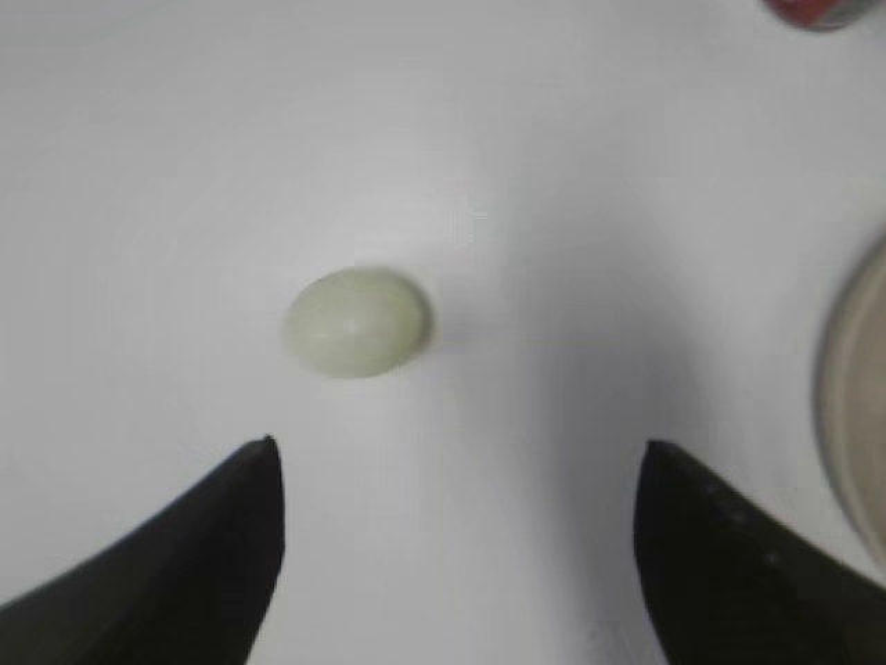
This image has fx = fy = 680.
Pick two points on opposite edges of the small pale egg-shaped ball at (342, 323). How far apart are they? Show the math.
True size ≈ 6.8 cm
Edge pixels: (283, 323), (434, 323)
Apparent size = 434 − 283 = 151 px
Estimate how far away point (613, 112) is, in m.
0.301
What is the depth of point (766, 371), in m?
0.304
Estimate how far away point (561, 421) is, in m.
0.312
